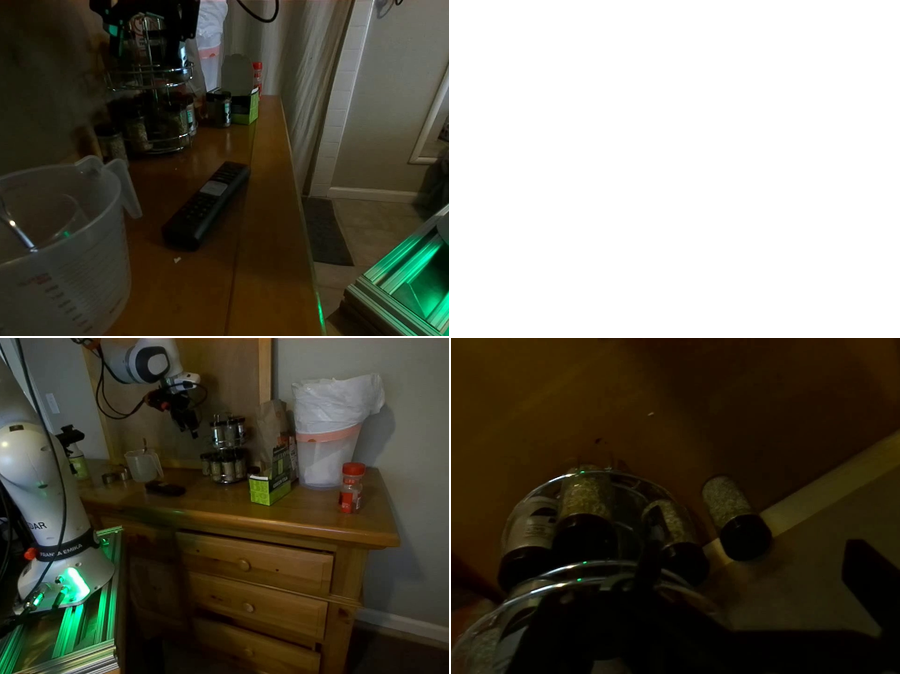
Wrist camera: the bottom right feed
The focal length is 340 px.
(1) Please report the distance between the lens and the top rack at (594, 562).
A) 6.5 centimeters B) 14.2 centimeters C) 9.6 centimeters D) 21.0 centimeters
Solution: D
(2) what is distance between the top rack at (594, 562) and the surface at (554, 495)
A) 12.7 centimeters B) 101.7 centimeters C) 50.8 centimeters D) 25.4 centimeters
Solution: A
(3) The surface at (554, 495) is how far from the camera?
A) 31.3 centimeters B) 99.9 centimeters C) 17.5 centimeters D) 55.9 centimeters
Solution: A
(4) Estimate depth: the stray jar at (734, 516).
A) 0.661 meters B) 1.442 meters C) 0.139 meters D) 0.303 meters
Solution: D
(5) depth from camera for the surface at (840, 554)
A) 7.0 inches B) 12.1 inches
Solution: B
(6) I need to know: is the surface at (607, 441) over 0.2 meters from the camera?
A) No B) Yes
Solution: B
